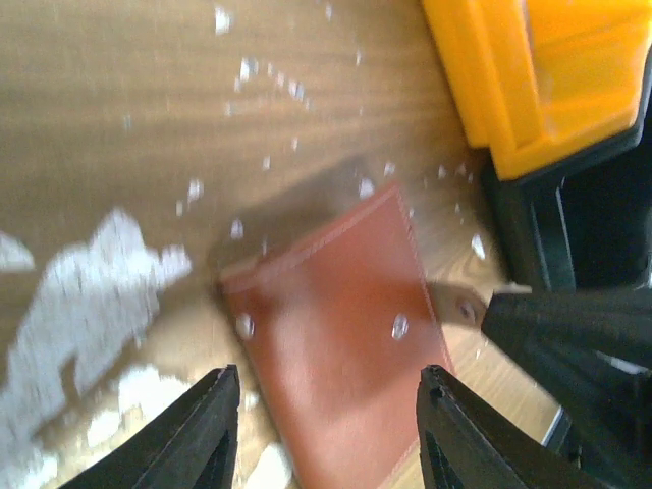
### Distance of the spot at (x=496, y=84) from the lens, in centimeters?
18.4 cm

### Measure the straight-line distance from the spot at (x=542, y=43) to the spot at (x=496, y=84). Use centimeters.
16.0 cm

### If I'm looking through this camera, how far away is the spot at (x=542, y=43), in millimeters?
296 mm

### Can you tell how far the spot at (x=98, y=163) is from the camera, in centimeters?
9.7 cm

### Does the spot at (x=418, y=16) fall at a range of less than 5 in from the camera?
No

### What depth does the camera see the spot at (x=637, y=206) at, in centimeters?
30.3 cm

